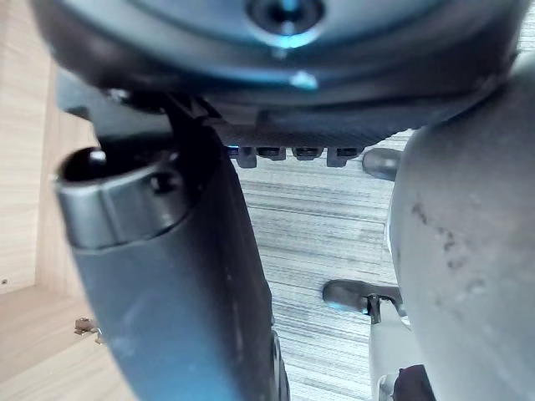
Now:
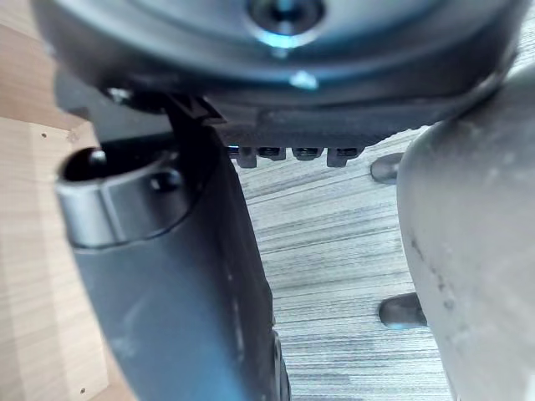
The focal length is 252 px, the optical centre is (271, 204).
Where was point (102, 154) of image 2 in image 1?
on the gripper
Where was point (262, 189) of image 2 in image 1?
hidden
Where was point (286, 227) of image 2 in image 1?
[264, 186]
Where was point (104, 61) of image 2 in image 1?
on the gripper
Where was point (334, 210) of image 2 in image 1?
[316, 183]
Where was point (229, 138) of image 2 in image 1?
on the gripper
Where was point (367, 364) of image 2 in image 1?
[296, 331]
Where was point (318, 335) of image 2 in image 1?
hidden
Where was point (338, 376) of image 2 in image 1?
hidden
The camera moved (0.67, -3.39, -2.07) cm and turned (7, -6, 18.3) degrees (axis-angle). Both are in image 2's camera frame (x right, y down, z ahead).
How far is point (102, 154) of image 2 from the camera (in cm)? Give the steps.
In image 1: it moves with the camera, so can't triangulate
Depth by eye ≈ 4.7 cm
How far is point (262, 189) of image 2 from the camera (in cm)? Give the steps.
In image 1: hidden, so can't triangulate
Depth by eye ≈ 71.4 cm
